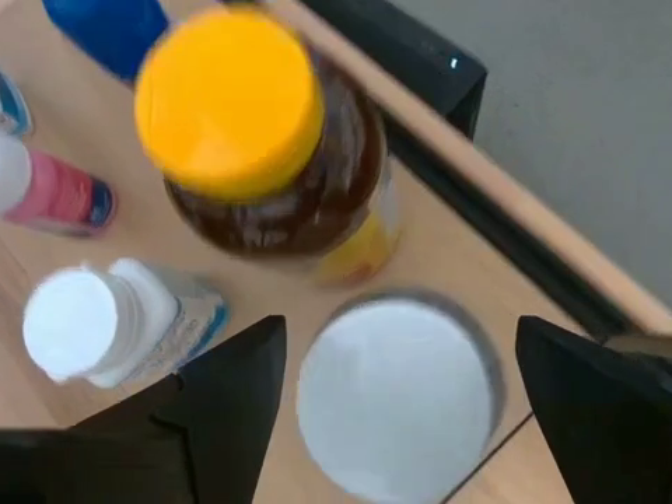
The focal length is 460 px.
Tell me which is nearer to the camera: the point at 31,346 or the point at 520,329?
the point at 520,329

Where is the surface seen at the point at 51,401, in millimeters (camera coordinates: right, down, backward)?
(-190, 100, -314)

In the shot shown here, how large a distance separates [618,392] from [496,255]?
16.1 centimetres

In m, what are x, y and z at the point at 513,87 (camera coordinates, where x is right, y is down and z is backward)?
(0.450, -0.418, -1.127)

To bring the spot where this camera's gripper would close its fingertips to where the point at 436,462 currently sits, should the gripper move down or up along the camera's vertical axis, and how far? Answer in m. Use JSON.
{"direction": "down", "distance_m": 0.032}

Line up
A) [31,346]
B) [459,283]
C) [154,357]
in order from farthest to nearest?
[459,283] → [154,357] → [31,346]

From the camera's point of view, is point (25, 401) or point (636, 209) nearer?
point (25, 401)

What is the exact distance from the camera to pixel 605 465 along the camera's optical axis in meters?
0.07

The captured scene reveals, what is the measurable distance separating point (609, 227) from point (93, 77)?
1082 millimetres

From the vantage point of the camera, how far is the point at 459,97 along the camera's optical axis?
0.65 m

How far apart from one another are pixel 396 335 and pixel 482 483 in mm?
146

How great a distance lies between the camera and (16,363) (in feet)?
1.06

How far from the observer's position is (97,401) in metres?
0.31

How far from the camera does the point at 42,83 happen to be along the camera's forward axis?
11.83 inches

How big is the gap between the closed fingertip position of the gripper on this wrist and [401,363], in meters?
0.01

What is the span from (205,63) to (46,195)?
0.497 ft

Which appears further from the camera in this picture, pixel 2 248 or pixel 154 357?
pixel 2 248

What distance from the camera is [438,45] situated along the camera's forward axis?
2.213 ft

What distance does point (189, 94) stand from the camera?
118mm

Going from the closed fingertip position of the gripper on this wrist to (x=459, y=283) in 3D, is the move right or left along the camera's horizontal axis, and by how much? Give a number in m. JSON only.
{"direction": "right", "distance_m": 0.045}

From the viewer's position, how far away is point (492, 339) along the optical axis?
21.7 cm

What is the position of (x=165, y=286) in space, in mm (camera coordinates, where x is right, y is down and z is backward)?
(-71, 15, -196)

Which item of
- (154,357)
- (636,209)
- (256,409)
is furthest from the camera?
(636,209)

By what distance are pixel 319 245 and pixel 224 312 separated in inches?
4.72

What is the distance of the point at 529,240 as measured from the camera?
248 mm

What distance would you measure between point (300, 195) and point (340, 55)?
0.21m

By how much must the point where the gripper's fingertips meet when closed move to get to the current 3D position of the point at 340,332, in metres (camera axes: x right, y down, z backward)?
(-0.016, 0.002, -0.012)
